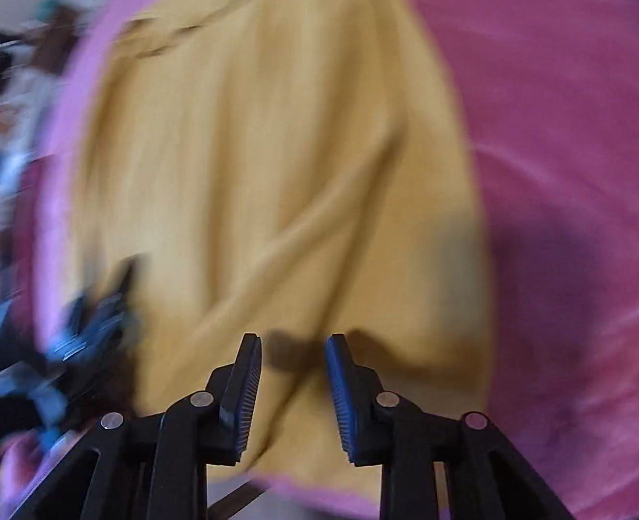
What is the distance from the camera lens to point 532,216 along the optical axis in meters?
0.11

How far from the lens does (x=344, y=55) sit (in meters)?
0.15

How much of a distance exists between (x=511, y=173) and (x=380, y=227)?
73mm

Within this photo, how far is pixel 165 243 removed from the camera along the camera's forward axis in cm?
19.7

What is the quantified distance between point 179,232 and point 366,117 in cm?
14.3

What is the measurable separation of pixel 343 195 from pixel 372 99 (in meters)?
0.06

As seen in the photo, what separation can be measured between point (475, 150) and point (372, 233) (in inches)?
2.67

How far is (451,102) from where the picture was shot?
0.423 feet

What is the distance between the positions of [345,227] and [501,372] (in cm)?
10.3

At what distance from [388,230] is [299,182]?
5.4cm

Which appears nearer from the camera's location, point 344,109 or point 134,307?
point 344,109

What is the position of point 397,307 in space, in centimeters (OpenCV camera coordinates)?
(3.6, 2.1, 13.3)

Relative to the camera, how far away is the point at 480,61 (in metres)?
0.12

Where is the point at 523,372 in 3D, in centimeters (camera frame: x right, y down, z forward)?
(9.7, 5.1, 10.8)

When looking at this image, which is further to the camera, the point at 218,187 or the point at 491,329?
the point at 218,187

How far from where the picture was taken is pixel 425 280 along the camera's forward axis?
0.13 metres

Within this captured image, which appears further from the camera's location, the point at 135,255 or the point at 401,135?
the point at 135,255

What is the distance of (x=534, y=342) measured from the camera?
0.354 ft

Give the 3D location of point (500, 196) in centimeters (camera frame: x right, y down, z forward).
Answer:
(8.7, -3.0, 12.1)

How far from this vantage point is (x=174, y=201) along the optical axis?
199 millimetres

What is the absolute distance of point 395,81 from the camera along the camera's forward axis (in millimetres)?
140
